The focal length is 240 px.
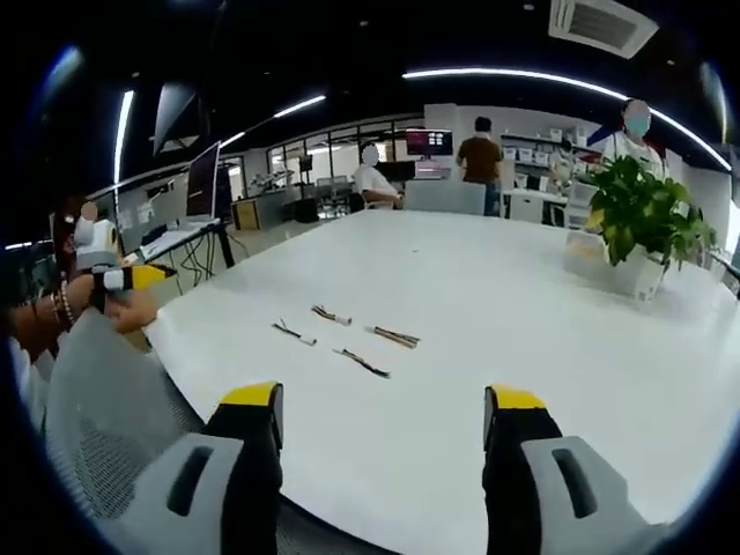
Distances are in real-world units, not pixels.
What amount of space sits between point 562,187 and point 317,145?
5.931 metres

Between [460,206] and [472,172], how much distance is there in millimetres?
1579

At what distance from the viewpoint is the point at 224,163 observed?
15.842 ft

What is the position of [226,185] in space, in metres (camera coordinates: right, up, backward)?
(-3.723, 2.340, -4.805)

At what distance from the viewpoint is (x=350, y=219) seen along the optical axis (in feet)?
3.741

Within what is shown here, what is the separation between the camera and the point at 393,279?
1.681ft

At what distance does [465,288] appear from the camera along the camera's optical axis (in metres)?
0.456

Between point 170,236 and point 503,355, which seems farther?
point 170,236

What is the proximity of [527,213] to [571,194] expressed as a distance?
0.639m

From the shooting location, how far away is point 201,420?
0.201m

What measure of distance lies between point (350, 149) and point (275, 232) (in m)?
3.218

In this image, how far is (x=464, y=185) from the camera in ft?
3.594

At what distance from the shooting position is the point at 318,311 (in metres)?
0.414

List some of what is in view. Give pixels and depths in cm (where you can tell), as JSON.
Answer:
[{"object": "potted plant", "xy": [642, 214]}, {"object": "table", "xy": [520, 312], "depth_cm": 36.3}]

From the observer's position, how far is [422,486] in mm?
150

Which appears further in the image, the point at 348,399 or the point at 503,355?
the point at 503,355

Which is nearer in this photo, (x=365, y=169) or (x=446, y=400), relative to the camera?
(x=446, y=400)

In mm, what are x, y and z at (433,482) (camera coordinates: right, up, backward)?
(47, -173, -152)
